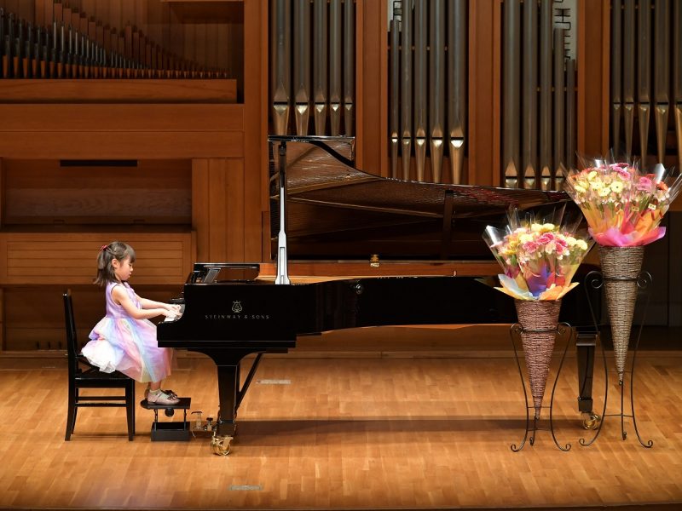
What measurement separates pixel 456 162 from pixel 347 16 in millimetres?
1163

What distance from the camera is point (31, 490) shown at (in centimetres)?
832

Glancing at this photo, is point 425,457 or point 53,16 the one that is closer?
point 425,457

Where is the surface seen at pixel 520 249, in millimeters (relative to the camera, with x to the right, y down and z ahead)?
(746, -27, 8904)

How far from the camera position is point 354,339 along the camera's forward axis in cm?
1411

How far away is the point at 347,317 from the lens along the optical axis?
9429 mm

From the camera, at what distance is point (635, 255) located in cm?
915

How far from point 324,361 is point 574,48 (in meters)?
2.64

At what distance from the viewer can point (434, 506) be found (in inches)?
313

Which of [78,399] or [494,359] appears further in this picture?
[494,359]

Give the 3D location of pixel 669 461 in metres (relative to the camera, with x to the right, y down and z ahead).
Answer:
(1.40, 0.87, 9.10)

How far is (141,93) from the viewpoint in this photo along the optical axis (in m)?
13.8

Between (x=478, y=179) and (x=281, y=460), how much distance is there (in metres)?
5.08

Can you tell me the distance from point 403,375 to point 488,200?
2368 millimetres

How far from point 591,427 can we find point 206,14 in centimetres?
529

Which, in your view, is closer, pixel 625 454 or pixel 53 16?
pixel 625 454

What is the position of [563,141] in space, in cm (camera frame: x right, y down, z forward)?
(144, -73, 1381)

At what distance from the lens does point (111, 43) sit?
556 inches

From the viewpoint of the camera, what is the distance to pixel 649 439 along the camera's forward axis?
9822mm

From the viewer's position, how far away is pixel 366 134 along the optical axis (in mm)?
13842

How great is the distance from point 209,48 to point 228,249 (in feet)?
5.01
